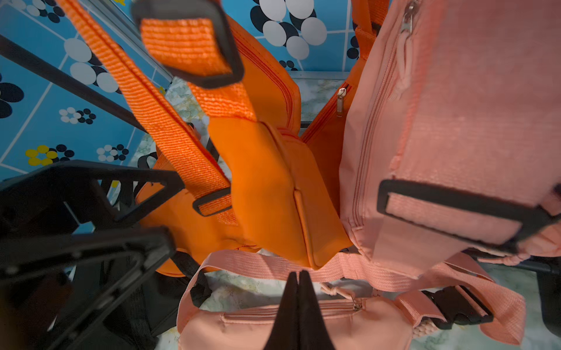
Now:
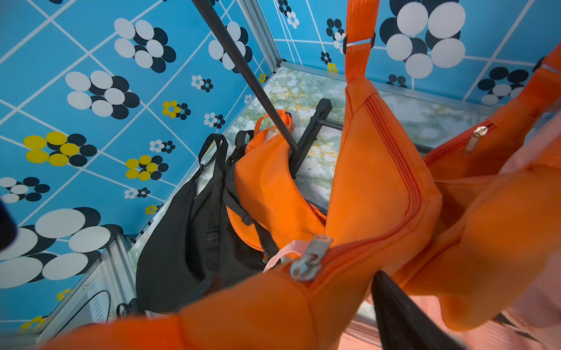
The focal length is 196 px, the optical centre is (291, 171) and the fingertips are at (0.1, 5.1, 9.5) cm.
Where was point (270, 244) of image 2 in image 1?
[191, 265]
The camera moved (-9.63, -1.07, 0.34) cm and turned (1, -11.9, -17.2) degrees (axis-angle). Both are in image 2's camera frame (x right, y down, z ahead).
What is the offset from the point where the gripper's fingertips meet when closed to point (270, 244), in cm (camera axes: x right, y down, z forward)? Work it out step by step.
Same point in image 1: (191, 265)
Lens distortion: small
Corrected for the turn = (191, 265) rotated by (-1, 11.9, 17.2) degrees = (216, 235)
Disparity in x = 216 - 270 = -54 px
Pixels from centre = 216 - 291 = -75 px
Depth = (focal length * move right - pixels from centre * move ahead) / disparity = (196 * (-9.63) - (-75) * 0.34) / (-54) = (-1887.48 - (-25.5)) / (-54) = -1861.98 / (-54) = 34.5 cm
Right of the camera: about -3.6 cm
Down from the camera: about 12.0 cm
From the fingertips = (right, down, depth) - fingertips = (-3.6, 12.0, 34.5) - (0.1, 5.1, 9.5) = (-3.7, 6.9, 25.0) cm
Is that point where the fingertips would close? no
